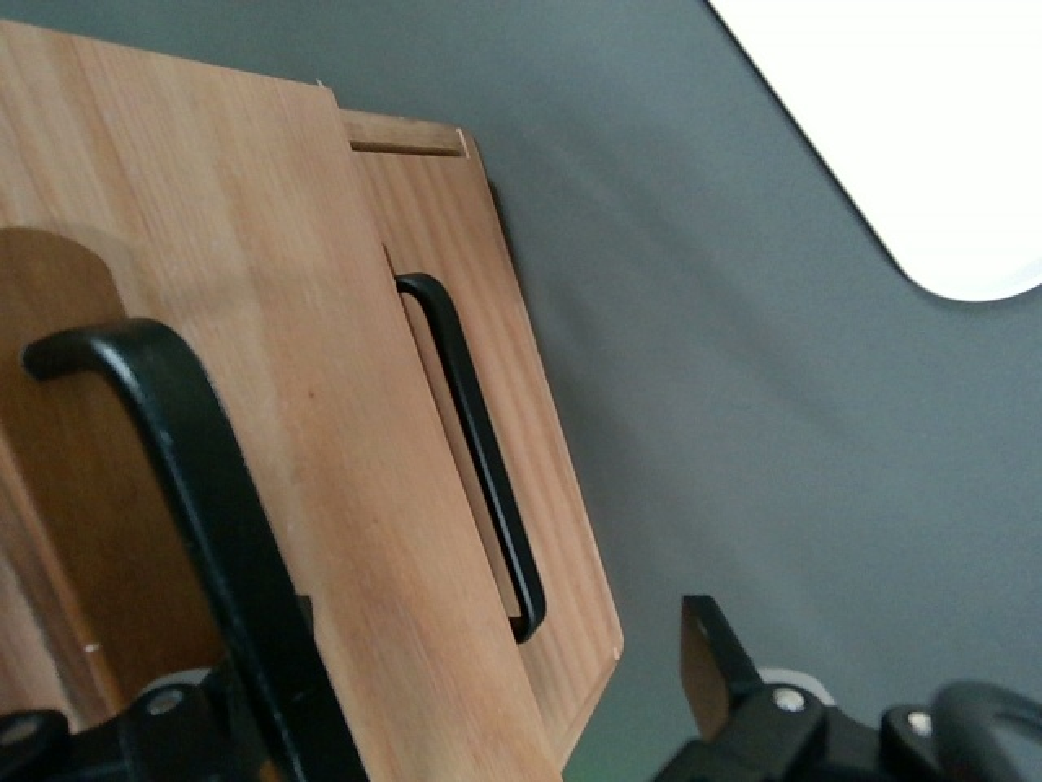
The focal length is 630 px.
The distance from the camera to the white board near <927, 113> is 26.5 cm.
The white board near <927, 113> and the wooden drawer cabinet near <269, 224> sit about 26.9 cm from each other.
